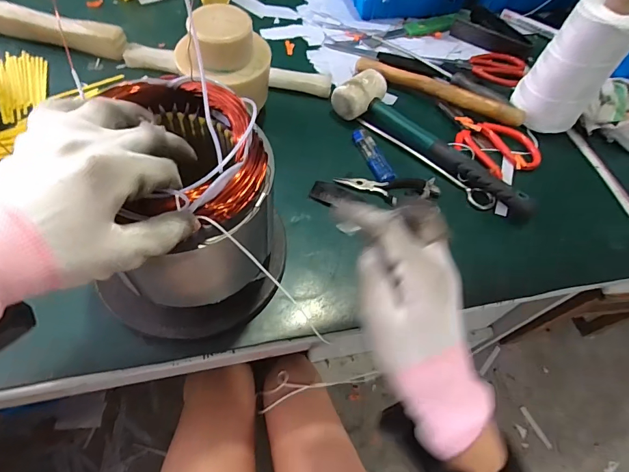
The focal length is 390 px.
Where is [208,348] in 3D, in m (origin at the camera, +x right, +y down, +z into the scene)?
(-0.104, 0.110, 0.377)

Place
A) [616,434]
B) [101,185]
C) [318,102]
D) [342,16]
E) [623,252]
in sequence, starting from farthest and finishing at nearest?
1. [616,434]
2. [342,16]
3. [318,102]
4. [623,252]
5. [101,185]

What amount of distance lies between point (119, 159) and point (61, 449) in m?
0.992

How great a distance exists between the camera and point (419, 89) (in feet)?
1.864

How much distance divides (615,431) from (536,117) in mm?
982

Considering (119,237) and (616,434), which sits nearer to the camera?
(119,237)

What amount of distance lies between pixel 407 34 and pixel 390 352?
1.870 feet

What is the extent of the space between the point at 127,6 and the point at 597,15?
667 mm

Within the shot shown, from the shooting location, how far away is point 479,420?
0.768ft

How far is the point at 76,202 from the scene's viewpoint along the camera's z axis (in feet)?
0.636

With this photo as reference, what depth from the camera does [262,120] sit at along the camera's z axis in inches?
20.66

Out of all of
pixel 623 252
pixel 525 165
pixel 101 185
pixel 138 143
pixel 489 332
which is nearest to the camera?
pixel 101 185

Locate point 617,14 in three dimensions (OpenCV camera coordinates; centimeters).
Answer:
(32.7, -23.9, 42.9)

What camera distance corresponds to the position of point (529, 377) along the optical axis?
110.4cm

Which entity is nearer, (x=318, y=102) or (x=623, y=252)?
(x=623, y=252)

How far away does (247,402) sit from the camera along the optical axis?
0.557 metres

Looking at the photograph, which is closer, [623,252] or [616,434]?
[623,252]

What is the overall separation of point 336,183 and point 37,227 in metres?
0.344

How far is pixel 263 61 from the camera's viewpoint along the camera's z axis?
0.458 meters

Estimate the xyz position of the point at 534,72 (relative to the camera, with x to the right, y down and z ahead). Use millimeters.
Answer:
(288, -214, 516)

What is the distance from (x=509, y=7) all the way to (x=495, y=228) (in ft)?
1.405

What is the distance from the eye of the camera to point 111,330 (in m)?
0.364

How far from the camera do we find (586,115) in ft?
1.789
